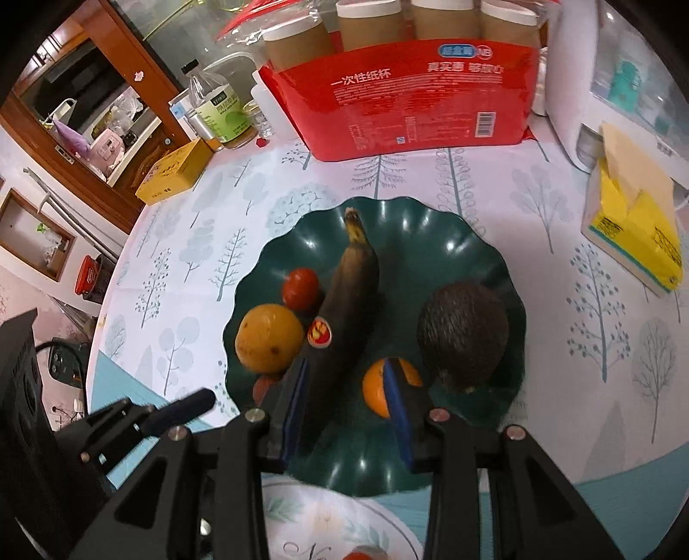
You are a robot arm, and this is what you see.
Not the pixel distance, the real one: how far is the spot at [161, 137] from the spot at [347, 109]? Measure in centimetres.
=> It's about 147.5 centimetres.
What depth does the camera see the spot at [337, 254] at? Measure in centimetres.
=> It's about 23.6 centimetres away.
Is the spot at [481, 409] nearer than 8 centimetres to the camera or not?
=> No.
